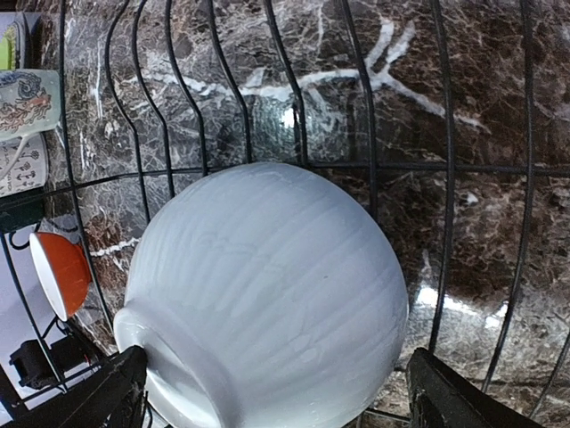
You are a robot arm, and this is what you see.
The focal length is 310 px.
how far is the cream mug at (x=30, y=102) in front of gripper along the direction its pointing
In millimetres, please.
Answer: That'd be 205mm.
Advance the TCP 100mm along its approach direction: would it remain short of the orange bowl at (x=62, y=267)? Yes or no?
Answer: yes
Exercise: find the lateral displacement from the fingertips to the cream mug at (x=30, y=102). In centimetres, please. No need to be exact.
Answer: Looks like 27cm left.
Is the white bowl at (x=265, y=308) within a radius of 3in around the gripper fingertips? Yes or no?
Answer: yes
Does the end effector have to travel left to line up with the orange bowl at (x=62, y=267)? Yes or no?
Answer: yes
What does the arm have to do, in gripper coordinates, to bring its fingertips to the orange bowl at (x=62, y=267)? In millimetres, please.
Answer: Move the gripper 241mm left, 88mm down and 165mm forward.
